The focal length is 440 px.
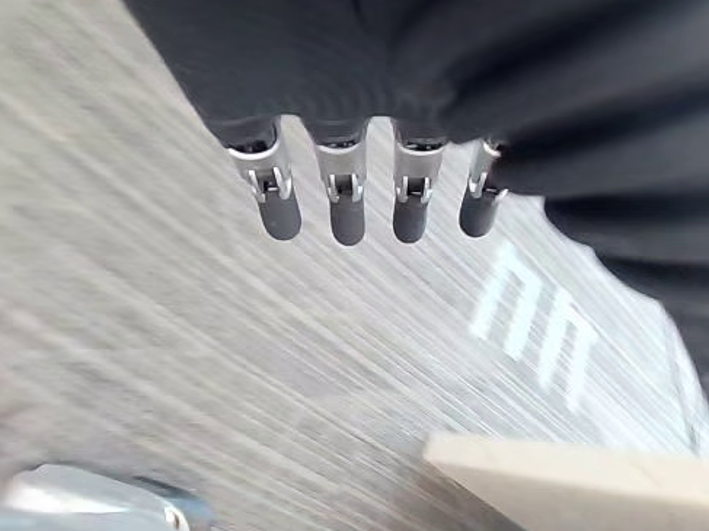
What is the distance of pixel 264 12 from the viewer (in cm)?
7.1

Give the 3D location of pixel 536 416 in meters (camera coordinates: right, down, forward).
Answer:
(0.377, 0.313, 0.901)

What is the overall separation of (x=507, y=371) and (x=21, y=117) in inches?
33.62

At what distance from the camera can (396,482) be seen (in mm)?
728

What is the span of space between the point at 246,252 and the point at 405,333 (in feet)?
0.97

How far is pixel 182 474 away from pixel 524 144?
63.7cm

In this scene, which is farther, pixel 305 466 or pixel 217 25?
pixel 305 466

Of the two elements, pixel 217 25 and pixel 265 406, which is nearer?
pixel 217 25

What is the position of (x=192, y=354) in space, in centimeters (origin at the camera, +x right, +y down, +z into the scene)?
(-20.9, 11.5, 60.9)

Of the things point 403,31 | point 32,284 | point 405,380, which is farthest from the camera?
point 405,380

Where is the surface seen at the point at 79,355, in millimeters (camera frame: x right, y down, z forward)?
(-323, 105, 564)

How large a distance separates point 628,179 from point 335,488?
709 millimetres

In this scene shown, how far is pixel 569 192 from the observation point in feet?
0.22

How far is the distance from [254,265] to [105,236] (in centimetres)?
18.0

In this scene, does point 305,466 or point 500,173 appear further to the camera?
point 305,466

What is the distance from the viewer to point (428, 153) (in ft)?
0.47

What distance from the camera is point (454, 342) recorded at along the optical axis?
0.81 meters

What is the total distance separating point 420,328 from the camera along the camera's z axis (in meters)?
0.77

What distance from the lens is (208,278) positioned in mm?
620

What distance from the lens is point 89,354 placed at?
0.57m

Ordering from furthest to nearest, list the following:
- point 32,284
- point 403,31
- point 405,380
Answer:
point 405,380 → point 32,284 → point 403,31

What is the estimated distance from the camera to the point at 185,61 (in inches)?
3.41

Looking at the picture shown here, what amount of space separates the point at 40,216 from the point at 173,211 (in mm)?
140
